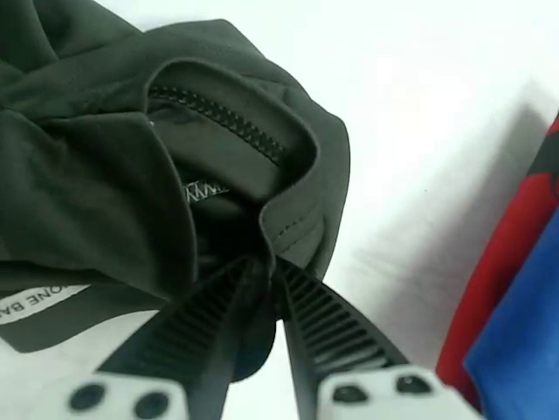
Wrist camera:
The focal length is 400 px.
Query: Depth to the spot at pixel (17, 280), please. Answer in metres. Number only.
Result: 0.133
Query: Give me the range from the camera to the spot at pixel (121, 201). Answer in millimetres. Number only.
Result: 135
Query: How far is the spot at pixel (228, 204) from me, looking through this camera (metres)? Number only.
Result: 0.143
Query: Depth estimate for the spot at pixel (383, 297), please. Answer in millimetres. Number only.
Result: 161
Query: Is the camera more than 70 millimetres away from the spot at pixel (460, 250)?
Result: yes
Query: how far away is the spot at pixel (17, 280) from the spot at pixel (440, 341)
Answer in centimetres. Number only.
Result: 16.1
